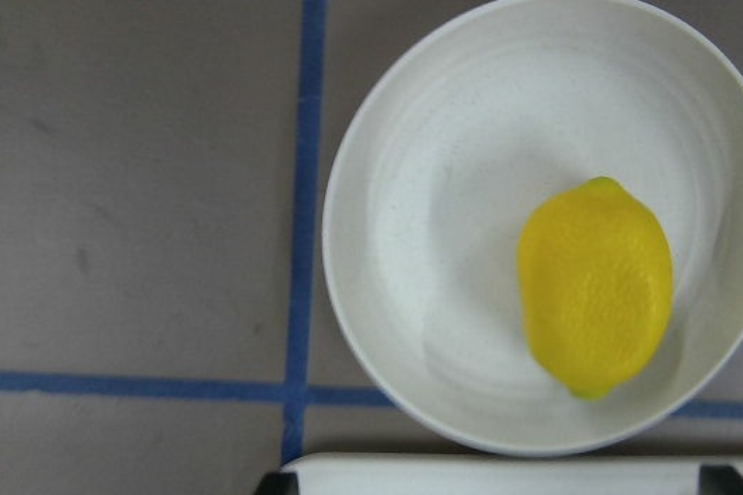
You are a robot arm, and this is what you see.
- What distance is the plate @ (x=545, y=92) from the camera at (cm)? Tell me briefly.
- I'd say 28.4 cm.
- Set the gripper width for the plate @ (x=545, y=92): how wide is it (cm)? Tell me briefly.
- Something like 19.9 cm.
